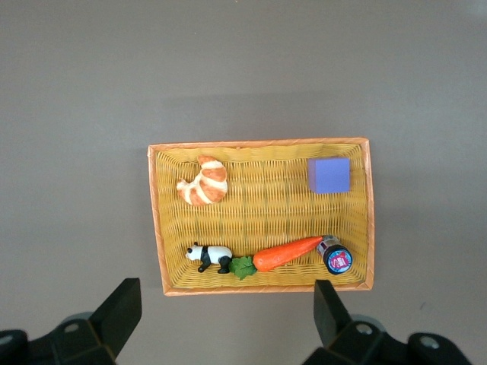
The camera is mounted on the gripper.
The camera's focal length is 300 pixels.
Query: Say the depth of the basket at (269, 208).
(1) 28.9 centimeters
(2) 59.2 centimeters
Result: 2
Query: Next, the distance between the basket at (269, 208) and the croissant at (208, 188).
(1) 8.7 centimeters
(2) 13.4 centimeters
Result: 2
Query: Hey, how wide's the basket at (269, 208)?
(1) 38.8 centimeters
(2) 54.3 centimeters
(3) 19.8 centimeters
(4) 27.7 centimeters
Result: 4
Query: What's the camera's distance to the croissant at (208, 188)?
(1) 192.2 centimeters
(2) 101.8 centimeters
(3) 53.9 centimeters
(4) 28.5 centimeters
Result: 3
